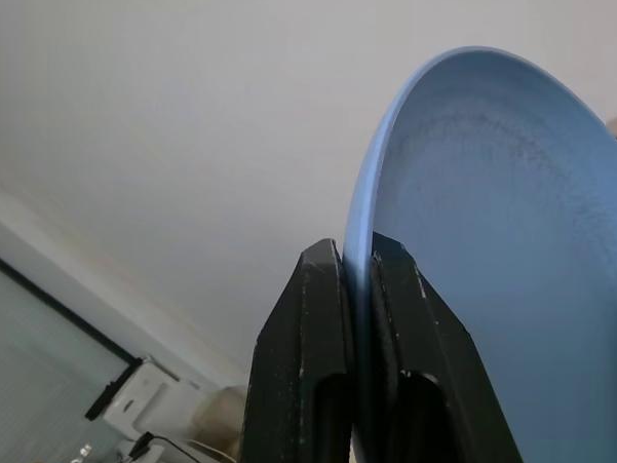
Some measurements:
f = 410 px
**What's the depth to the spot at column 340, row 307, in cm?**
Approx. 6.9 cm

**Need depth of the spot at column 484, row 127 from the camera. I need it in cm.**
Approx. 15.4 cm

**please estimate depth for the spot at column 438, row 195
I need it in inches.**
Approx. 5.4 in

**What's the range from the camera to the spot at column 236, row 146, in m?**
Approx. 0.830 m

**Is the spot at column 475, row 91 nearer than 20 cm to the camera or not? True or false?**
True

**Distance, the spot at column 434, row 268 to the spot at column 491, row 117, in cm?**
Approx. 6.7 cm

